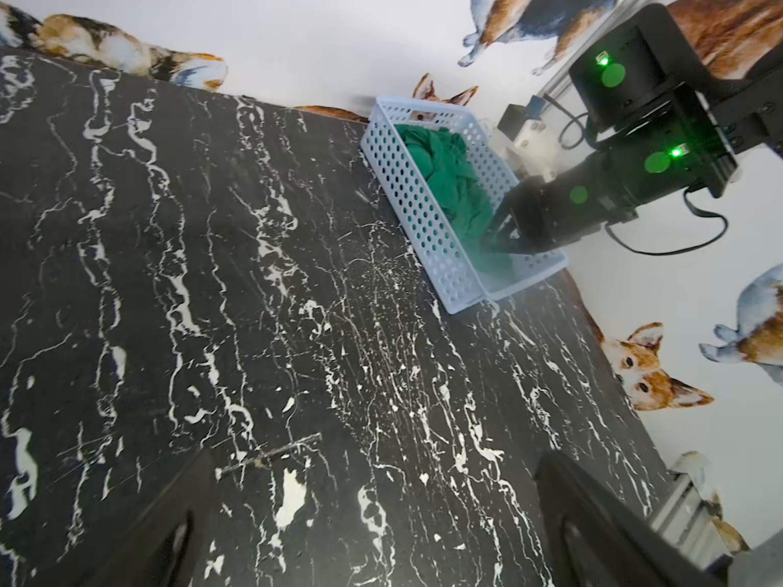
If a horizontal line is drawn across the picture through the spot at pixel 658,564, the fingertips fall above it.
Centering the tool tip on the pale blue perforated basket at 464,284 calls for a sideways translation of 4.6 inches right.
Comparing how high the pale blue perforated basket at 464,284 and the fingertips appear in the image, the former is higher.
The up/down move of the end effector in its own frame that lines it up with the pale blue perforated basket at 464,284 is 5.2 inches down.
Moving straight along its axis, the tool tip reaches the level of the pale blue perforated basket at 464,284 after 13.5 inches.
